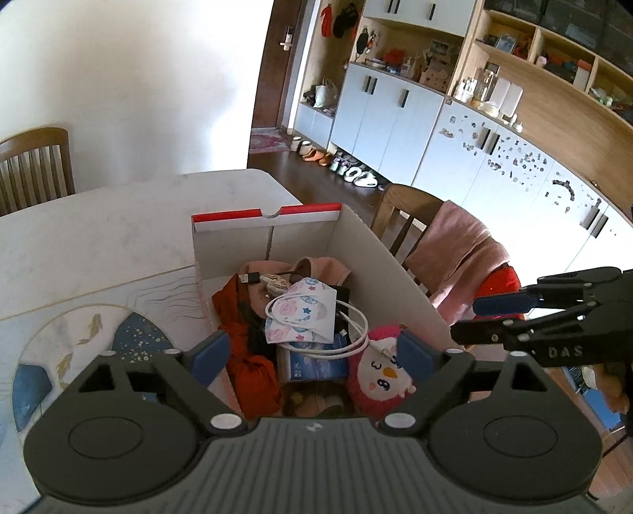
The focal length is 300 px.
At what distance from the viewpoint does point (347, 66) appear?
7.075 feet

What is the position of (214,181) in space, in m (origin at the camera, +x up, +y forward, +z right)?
(0.177, 0.597, -0.216)

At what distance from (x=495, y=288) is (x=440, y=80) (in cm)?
188.8

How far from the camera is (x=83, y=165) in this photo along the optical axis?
2.998 ft

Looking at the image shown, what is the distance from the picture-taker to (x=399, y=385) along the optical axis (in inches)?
10.19

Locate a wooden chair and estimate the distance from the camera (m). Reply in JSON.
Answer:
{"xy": [407, 209], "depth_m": 0.748}

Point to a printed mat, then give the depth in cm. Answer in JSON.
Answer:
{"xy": [79, 339], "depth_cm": 27.5}

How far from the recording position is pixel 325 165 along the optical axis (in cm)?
262.9

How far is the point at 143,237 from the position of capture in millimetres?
431

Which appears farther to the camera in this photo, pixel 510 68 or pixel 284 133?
pixel 284 133

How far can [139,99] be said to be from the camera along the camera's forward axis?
0.907 metres

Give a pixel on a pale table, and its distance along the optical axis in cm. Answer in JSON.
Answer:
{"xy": [99, 229], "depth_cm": 41.6}

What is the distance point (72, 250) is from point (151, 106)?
90.4cm

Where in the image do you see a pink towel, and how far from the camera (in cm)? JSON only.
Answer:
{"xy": [459, 253], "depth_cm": 64.4}

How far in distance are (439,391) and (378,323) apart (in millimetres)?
314

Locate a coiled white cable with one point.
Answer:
[356, 328]

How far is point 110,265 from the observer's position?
0.373 m

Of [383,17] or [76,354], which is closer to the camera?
[76,354]

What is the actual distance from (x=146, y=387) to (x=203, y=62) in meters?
1.306

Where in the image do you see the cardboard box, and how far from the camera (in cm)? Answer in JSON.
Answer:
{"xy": [379, 257], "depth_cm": 36.0}

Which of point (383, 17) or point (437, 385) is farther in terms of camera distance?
point (383, 17)

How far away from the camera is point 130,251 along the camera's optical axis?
40.3 cm

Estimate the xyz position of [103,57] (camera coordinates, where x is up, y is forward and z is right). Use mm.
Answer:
(775, 688, -793)
